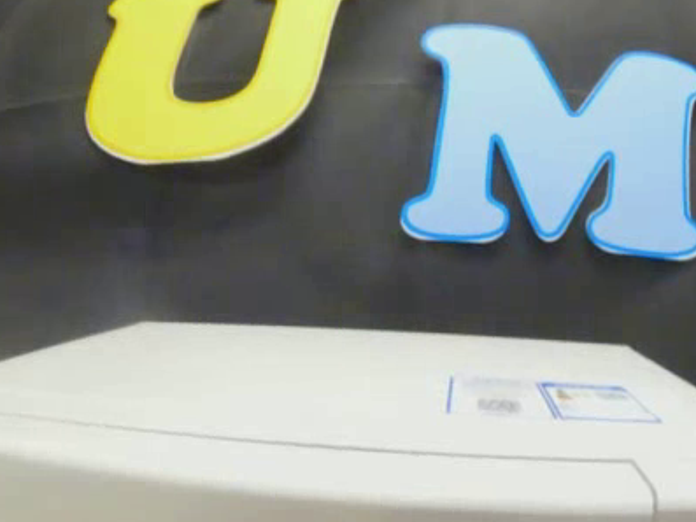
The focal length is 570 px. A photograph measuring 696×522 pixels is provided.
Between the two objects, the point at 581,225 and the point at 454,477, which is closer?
the point at 454,477

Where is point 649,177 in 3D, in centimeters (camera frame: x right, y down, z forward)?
(34.3, -12.9, 59.4)

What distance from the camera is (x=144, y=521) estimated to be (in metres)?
0.16

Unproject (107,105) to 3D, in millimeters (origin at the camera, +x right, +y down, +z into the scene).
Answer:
(-318, -239, 654)

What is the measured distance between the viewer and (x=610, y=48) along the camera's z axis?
2.045 feet

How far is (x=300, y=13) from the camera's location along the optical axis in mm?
672

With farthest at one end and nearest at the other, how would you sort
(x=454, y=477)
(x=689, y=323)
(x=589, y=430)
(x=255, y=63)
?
1. (x=255, y=63)
2. (x=689, y=323)
3. (x=589, y=430)
4. (x=454, y=477)

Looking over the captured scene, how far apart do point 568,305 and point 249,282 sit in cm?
35.8

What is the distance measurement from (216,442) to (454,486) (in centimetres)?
8.2

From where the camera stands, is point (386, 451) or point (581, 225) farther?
point (581, 225)

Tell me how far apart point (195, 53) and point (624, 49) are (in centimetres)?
53.7

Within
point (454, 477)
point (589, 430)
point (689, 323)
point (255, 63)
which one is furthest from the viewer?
point (255, 63)

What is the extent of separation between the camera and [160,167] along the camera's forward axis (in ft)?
2.11

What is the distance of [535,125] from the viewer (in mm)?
620

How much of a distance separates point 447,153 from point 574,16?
28.2cm

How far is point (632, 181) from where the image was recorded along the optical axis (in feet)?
1.96

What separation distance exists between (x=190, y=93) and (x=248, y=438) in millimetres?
599

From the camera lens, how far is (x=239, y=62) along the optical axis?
668 mm

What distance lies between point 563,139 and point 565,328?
0.26 meters

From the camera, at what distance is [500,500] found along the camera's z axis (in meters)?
0.14

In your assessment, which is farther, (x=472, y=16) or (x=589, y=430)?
(x=472, y=16)

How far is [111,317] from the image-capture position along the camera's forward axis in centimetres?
61.5

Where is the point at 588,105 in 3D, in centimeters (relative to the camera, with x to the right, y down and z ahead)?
(26.8, -22.6, 61.4)
